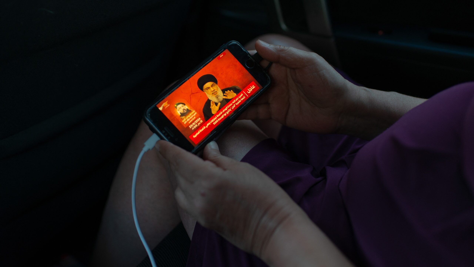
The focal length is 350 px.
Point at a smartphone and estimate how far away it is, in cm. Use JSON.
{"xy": [208, 99], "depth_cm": 37.3}
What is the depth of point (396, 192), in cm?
24.6
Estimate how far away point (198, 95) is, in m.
0.37
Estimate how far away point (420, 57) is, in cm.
47.5
